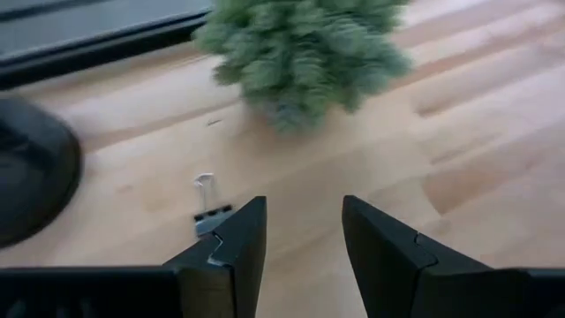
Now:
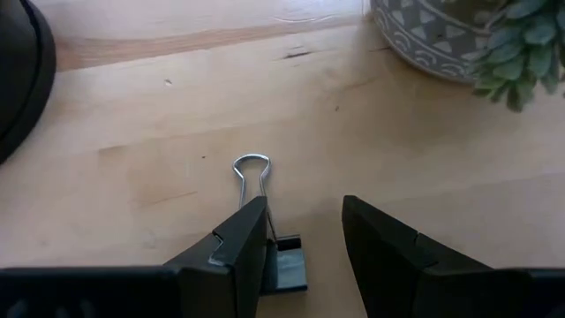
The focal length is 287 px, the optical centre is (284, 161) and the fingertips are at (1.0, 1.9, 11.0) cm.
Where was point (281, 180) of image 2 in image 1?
[220, 183]
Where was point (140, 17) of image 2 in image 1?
[125, 116]
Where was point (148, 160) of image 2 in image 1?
[147, 189]
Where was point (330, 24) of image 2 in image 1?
[226, 105]
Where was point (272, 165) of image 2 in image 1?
[213, 178]
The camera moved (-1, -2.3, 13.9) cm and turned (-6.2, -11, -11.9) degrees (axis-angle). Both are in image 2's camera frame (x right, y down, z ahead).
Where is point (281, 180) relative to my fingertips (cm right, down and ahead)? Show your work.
Same point in image 1: (220, 183)
Lens distortion: small
With the camera's turn undone = (220, 183) rotated by (6.2, 11, 11.9) degrees = (276, 144)
Shift in y = 144 − 180 = -36 px
Pixels from centre = 144 − 161 = -17 px
Depth = (focal length × move down − pixels from centre × move ahead) ÷ shift = (287 × (-2.3) − (-17) × 13.9) ÷ (-36) = (-660.1 − (-236.3)) ÷ (-36) = -423.8 ÷ (-36) = 11.8 cm
Right of the camera = (x − centre x) × depth ÷ focal length = (281 − 284) × 11.8 ÷ 287 = -0.1 cm
Down from the camera = (y − centre y) × depth ÷ focal length = (180 − 161) × 11.8 ÷ 287 = 0.8 cm
Offset = (right, down, depth) − fingertips = (-0.1, 0.8, 11.8) − (1.0, 1.9, 11.0) = (-1.1, -1.1, 0.8) cm
Would the fingertips close on that exact spot? maybe
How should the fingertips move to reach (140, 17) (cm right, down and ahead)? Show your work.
Same point in image 1: (125, 116)
Lens distortion: small
With the camera's turn undone = (125, 116) rotated by (6.2, 11, 11.9) degrees = (202, 63)
Shift in x = 202 − 140 = 62 px
Pixels from centre = 202 − 284 = -82 px
Depth = (focal length × move right − pixels from centre × move ahead) ÷ shift = (287 × (-1) − (-82) × 13.9) ÷ 62 = (-287 − (-1139.8)) ÷ 62 = 852.8 ÷ 62 = 13.8 cm
Right of the camera = (x − centre x) × depth ÷ focal length = (140 − 284) × 13.8 ÷ 287 = -6.9 cm
Down from the camera = (y − centre y) × depth ÷ focal length = (17 − 161) × 13.8 ÷ 287 = -6.9 cm
Offset = (right, down, depth) − fingertips = (-6.9, -6.9, 13.8) − (1.0, 1.9, 11.0) = (-7.9, -8.8, 2.8) cm
Would the fingertips close on that exact spot? no
